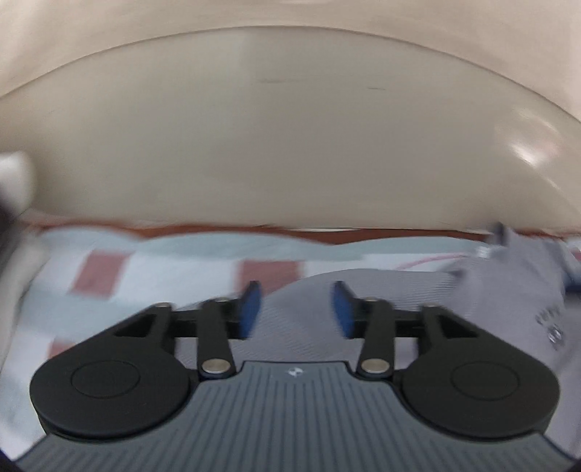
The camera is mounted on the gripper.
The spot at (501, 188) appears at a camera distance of 29.5 cm.
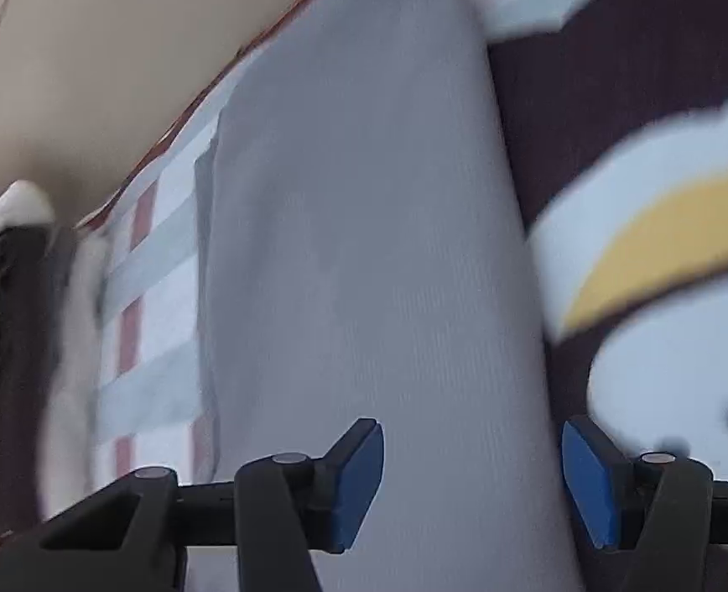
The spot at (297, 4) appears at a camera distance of 46.3 cm.
